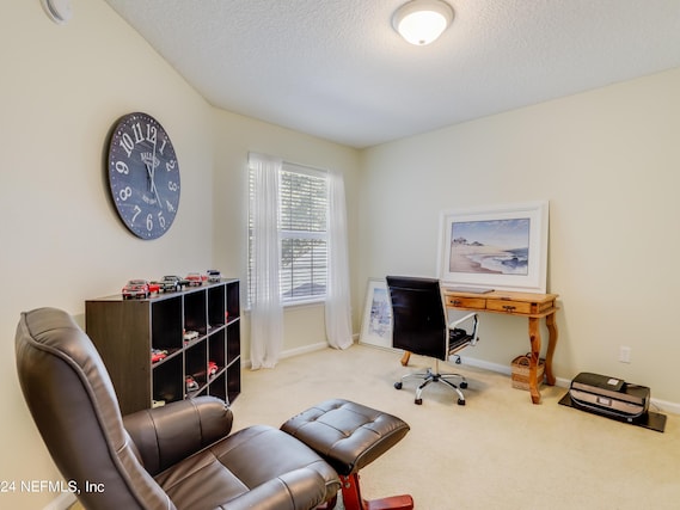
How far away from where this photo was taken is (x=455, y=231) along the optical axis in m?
3.58

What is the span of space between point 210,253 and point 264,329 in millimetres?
929

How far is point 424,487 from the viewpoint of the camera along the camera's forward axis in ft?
5.63

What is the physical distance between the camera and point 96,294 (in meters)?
1.83

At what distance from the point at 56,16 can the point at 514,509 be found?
3062 mm

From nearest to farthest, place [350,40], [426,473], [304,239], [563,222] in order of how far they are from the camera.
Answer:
[426,473]
[350,40]
[563,222]
[304,239]

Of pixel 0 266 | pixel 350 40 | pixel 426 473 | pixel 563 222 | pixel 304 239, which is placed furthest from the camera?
pixel 304 239

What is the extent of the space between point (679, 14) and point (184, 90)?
129 inches

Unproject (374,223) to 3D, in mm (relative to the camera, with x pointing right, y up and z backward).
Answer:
(460, 406, -4421)

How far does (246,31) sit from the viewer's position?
2.11 metres

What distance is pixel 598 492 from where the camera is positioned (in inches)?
64.4

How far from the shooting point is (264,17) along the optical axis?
1.98 m

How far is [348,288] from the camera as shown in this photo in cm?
424

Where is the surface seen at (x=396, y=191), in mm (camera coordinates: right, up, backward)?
(703, 784, -4187)

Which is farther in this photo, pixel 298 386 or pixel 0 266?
pixel 298 386

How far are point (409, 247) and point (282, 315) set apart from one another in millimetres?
1673

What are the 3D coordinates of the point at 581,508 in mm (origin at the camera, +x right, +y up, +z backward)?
(1129, -1183, -1541)

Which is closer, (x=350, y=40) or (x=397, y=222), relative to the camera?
(x=350, y=40)

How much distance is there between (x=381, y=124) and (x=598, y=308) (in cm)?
266

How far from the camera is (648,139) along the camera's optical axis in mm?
2501

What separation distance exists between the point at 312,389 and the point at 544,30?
3057 mm

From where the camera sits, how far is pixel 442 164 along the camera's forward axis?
3.74 metres
